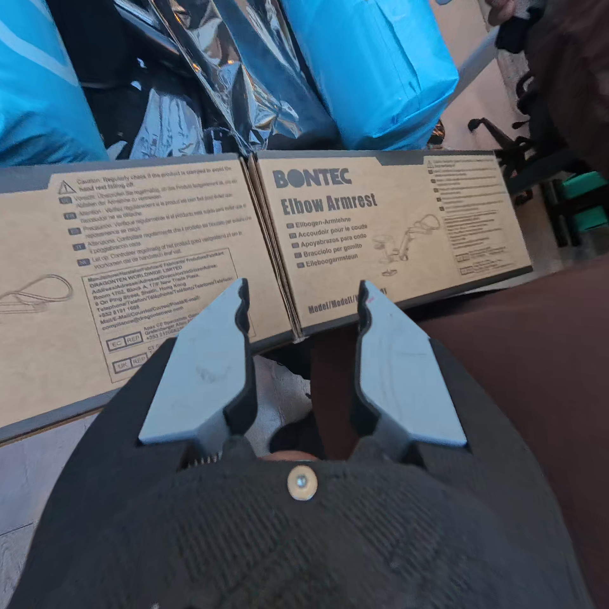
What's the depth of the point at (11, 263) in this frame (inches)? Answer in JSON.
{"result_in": 5.4}
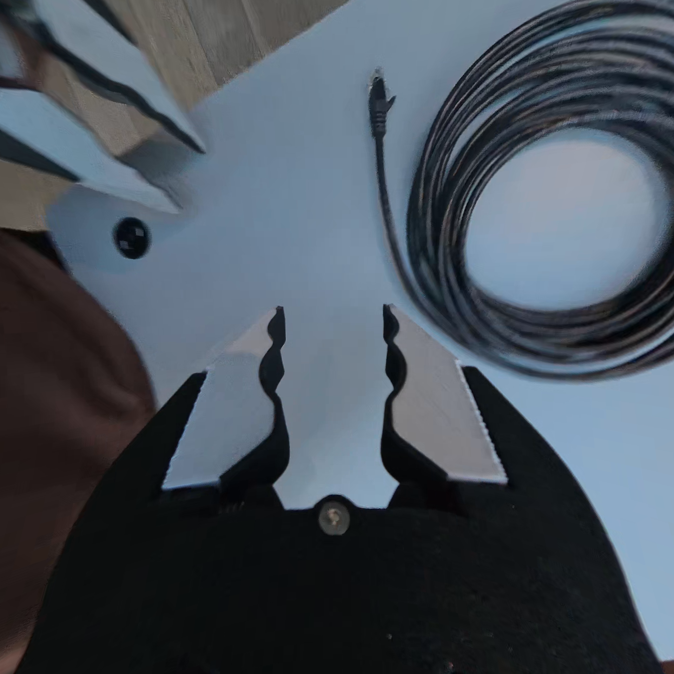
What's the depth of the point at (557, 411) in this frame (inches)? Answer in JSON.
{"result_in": 8.7}
